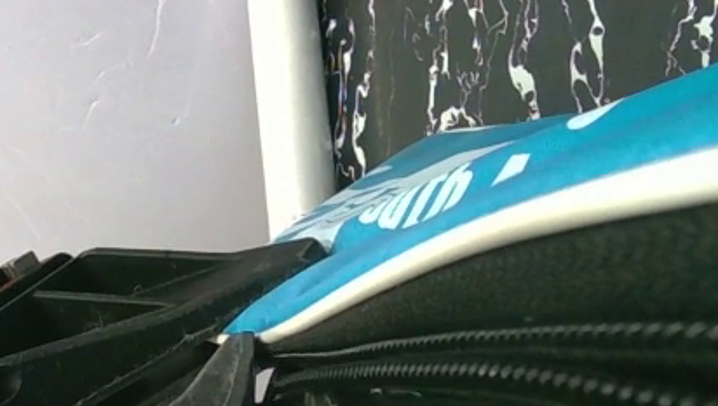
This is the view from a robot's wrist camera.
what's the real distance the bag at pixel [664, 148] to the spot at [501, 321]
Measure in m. Looks like 0.033 metres.
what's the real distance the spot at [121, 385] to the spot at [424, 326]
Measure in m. Looks like 0.082 metres.
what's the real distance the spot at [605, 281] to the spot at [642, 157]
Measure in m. Looks like 0.015 metres.
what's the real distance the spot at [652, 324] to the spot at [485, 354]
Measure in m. Looks like 0.025 metres.
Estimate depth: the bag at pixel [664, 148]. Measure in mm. That's 89 millimetres.
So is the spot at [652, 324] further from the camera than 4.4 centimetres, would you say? Yes.
